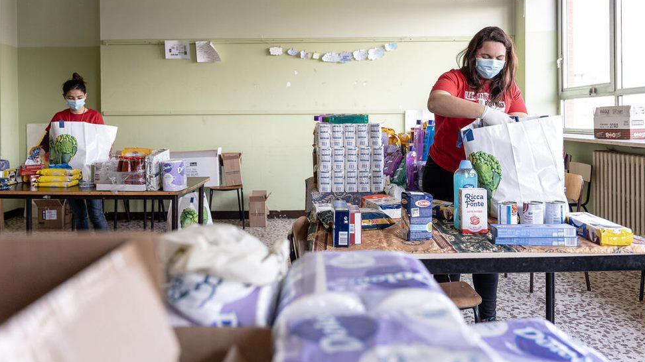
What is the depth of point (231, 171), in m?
4.762
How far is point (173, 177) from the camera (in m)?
2.852
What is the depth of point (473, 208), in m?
1.559
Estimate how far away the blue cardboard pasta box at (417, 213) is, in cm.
148.5
